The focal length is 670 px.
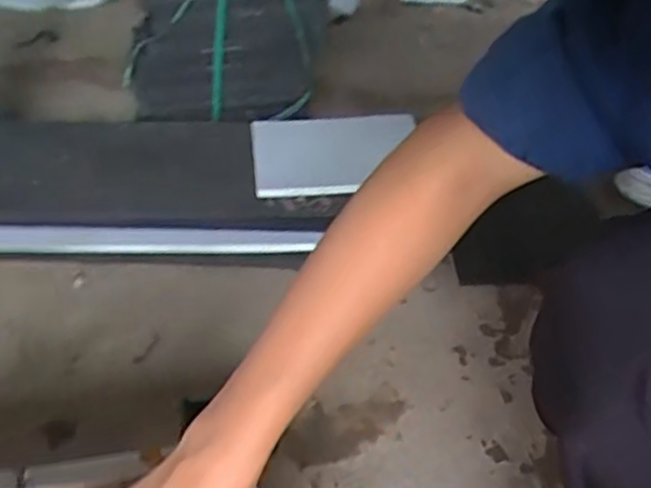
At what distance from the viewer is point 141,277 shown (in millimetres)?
834

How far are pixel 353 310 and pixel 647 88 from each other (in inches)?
6.79

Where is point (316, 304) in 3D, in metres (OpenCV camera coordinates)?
(-0.005, 0.031, 0.345)

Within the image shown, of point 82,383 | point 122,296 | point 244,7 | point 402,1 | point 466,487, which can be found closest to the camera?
point 466,487

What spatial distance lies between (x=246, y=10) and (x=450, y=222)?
33.00 inches

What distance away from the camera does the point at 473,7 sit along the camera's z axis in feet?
6.406

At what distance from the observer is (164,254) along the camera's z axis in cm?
85.6

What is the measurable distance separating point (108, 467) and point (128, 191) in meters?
0.652

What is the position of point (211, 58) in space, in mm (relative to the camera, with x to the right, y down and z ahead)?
(-183, -298, 1084)

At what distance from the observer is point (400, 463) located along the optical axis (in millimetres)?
652

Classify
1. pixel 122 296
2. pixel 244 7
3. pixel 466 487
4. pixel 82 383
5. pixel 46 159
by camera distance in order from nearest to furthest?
pixel 466 487 → pixel 82 383 → pixel 122 296 → pixel 46 159 → pixel 244 7

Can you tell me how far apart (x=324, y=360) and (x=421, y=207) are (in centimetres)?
9.4

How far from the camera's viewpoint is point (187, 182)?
1094 millimetres

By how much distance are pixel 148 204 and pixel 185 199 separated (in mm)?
61

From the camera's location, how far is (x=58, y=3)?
5.767 feet

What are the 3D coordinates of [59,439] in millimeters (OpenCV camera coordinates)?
(-259, 190, 660)

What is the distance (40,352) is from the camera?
728mm

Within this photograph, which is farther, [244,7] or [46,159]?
[244,7]

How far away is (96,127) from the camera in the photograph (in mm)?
1006

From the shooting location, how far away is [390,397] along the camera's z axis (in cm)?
70.8

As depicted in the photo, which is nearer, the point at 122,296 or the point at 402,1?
the point at 122,296

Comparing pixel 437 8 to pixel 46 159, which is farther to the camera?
pixel 437 8

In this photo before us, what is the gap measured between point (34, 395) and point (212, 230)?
0.278m
